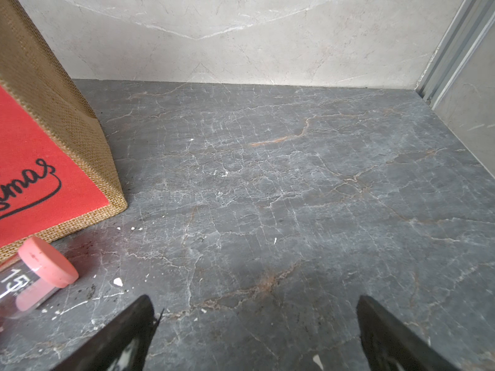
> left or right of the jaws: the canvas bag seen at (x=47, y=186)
Left
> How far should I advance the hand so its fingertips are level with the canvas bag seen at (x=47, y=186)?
8.7 centimetres
